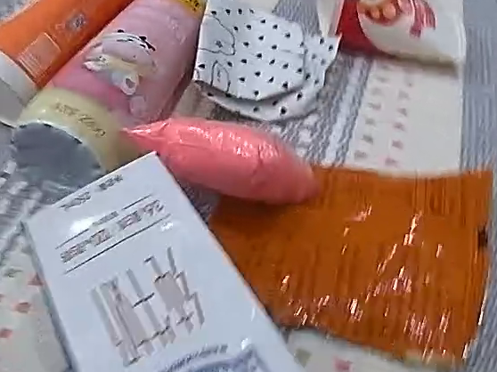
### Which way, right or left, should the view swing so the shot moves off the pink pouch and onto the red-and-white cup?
right

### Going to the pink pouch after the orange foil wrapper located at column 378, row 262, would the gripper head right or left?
left

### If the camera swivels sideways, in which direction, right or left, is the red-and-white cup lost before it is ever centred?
left

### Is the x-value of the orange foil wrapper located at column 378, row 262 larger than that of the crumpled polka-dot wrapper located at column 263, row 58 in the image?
yes

